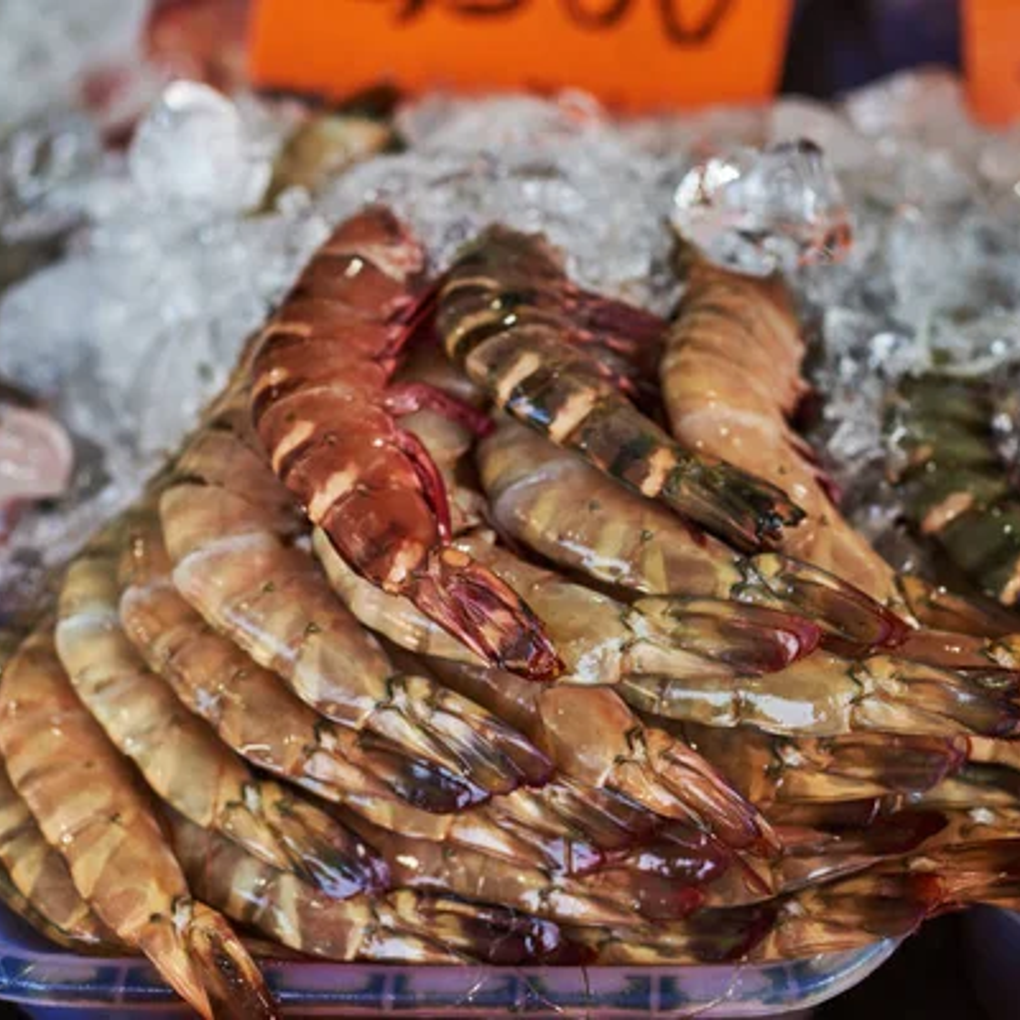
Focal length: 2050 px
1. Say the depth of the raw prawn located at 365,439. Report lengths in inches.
Looks like 22.6 inches.
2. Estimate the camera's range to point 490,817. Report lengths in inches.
I'd estimate 22.1 inches.
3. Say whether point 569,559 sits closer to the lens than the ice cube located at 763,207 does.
Yes
